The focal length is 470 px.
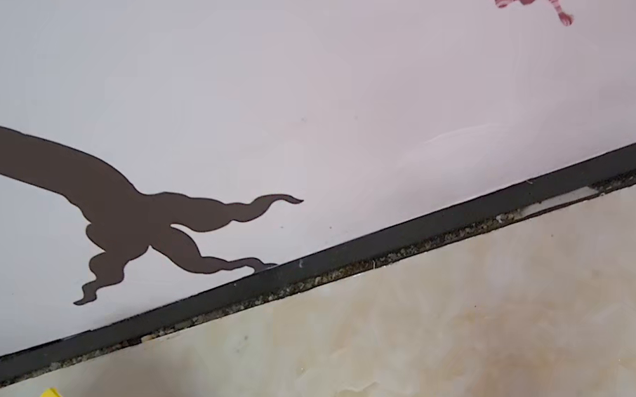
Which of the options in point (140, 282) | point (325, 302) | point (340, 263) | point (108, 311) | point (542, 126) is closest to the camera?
point (542, 126)

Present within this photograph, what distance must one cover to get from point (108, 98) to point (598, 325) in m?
0.34

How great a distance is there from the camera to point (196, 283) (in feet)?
1.58

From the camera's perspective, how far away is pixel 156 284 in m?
0.49

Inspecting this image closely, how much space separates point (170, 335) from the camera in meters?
0.47

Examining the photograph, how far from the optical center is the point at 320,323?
39.8 centimetres

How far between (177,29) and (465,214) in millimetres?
244

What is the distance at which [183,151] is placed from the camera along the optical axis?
1.171ft

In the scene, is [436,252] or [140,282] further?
[140,282]

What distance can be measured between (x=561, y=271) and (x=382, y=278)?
0.14m

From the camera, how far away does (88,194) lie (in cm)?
38.8

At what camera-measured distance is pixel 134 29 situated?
0.918 feet

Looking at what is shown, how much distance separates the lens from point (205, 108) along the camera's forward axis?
0.33m

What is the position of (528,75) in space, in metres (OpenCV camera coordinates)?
(0.144, -0.079, 0.309)

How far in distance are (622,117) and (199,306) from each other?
1.345 feet

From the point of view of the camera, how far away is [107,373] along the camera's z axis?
1.592 ft

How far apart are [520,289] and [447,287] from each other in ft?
0.19

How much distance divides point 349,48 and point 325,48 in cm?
1.4

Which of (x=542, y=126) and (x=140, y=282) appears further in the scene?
(x=140, y=282)

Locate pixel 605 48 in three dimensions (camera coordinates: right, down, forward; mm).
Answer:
(191, -94, 292)

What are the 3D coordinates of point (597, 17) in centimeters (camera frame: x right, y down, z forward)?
(17.4, -10.6, 27.6)

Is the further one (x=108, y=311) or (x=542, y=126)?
(x=108, y=311)

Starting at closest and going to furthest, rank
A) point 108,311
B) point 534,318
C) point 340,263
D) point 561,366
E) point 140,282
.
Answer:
point 561,366 < point 534,318 < point 340,263 < point 140,282 < point 108,311
